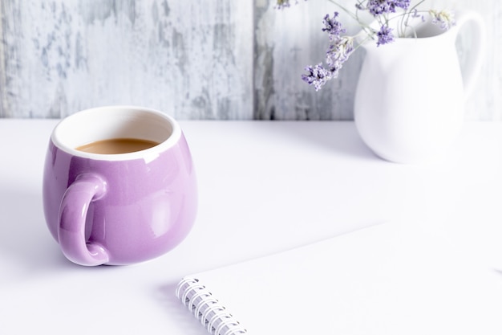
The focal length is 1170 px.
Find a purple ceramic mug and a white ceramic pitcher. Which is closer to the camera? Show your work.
Purple ceramic mug: at (118, 186), depth ~ 79.7 cm
White ceramic pitcher: at (416, 91), depth ~ 95.9 cm
Depths: 79.7 < 95.9
Closer: purple ceramic mug
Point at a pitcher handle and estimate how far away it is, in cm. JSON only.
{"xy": [473, 49], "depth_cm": 100.8}
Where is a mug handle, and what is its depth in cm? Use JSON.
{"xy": [78, 221], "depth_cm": 77.8}
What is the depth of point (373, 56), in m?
0.966
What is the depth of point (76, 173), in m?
0.796
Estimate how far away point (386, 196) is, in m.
0.937
